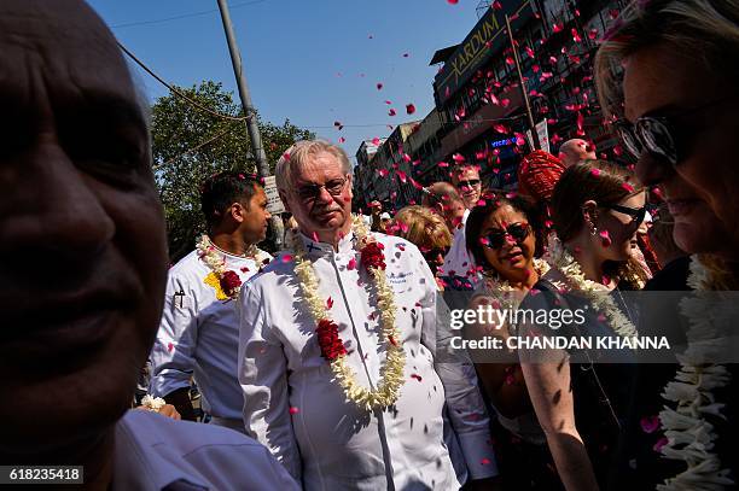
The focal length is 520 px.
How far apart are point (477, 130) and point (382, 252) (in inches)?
1420

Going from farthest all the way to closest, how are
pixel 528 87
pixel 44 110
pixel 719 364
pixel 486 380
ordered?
1. pixel 528 87
2. pixel 486 380
3. pixel 719 364
4. pixel 44 110

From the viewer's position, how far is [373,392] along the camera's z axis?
2.59 metres

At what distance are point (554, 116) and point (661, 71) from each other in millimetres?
27752

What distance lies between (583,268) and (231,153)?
22429 millimetres

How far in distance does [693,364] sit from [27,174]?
5.46ft

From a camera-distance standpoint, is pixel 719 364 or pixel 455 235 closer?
pixel 719 364

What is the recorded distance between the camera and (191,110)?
2384 cm

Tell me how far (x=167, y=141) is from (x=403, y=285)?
23.0 m

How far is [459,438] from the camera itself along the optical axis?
117 inches

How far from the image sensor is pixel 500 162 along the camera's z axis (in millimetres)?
33625

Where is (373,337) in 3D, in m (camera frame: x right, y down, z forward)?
(0.02, 0.49, 2.81)

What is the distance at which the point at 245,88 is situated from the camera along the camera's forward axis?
11.3 metres

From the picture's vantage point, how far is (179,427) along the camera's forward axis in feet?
4.21

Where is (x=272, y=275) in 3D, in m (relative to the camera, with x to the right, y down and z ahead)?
(-0.55, 0.17, 2.94)

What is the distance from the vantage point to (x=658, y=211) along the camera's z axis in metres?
3.57

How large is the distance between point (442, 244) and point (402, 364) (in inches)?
113

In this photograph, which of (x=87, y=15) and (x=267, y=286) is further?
(x=267, y=286)

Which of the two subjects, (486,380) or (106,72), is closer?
(106,72)

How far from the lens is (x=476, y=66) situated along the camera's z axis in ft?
112

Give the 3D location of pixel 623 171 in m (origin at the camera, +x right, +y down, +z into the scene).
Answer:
(1.53, -0.44, 3.15)

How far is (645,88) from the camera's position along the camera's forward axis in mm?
1537

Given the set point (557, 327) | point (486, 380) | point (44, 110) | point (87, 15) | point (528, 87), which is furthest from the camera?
point (528, 87)
